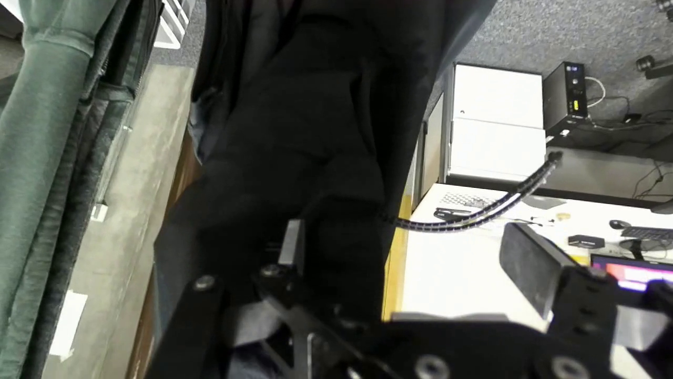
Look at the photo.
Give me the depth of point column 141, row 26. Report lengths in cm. 39.8 centimetres
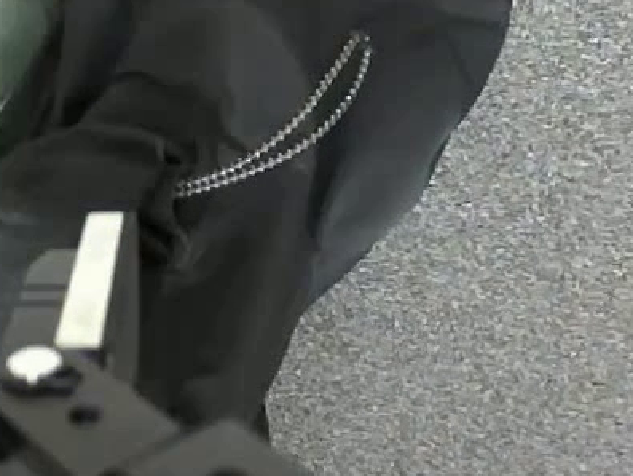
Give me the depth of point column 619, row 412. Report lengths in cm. 208.6 centimetres
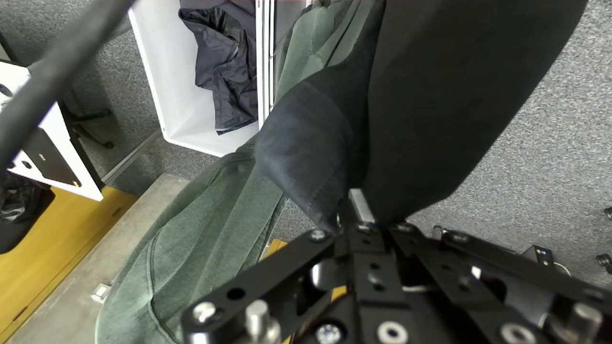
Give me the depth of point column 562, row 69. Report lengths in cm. 130.1 centimetres
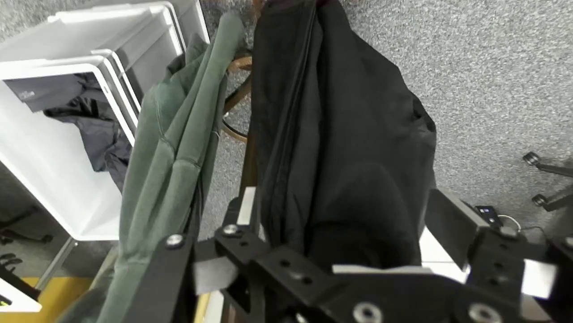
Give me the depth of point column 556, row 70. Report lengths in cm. 131.9 centimetres
